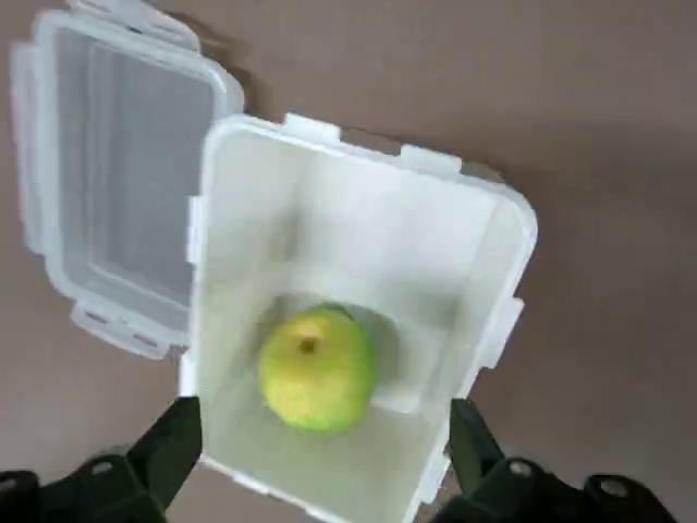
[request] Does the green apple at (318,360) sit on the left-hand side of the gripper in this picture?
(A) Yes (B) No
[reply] A
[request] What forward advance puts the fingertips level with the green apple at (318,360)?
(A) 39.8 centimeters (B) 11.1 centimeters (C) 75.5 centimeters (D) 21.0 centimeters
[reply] B
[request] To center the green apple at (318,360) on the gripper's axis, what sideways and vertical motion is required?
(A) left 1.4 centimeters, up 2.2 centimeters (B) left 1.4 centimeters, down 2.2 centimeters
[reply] B
